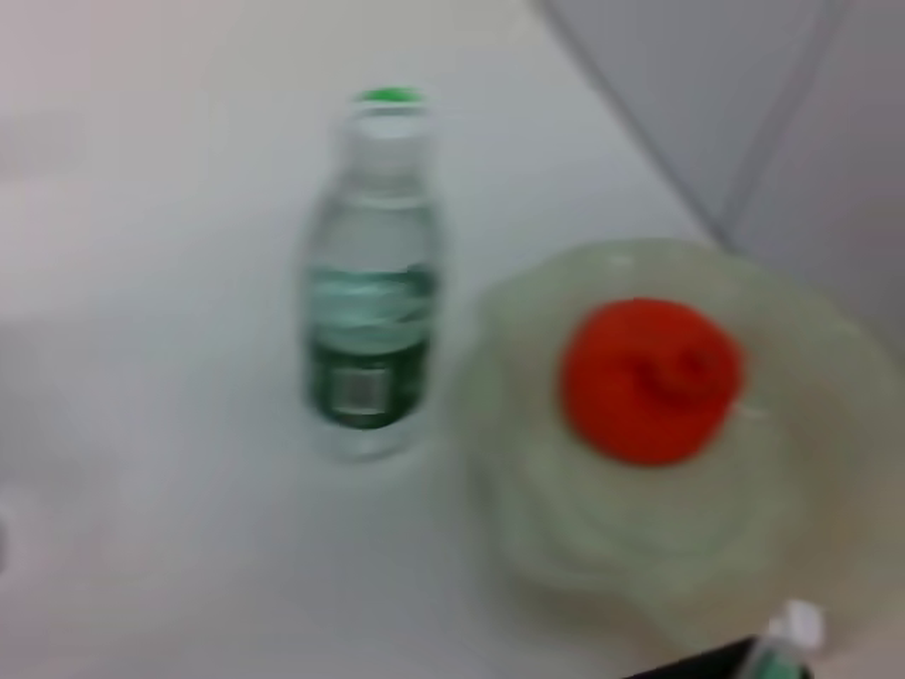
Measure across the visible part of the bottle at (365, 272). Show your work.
True span ≈ 5.1 cm
Edge pixels: (307, 270), (439, 276)
Span in the image = √((439 - 307)² + (276 - 270)²) = 132 px
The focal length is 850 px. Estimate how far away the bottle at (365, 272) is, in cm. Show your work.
Distance from the camera = focal length · true span / span in the image = 850 · 5.1 / 132 = 32.8 cm
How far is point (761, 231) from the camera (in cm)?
50.1
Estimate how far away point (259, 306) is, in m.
0.464
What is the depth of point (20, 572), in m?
0.357
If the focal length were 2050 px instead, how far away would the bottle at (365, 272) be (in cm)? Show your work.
Distance from the camera = focal length · true span / span in the image = 2050 · 5.1 / 132 = 79.2 cm
